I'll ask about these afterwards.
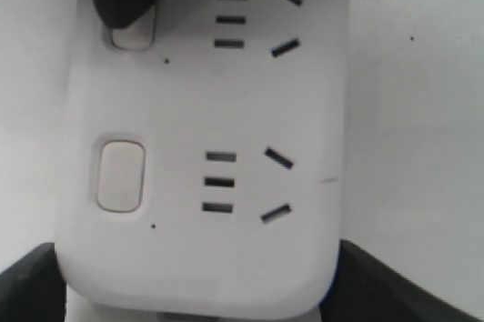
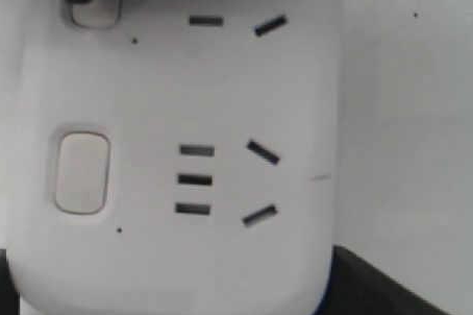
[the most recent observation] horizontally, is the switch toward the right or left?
Left
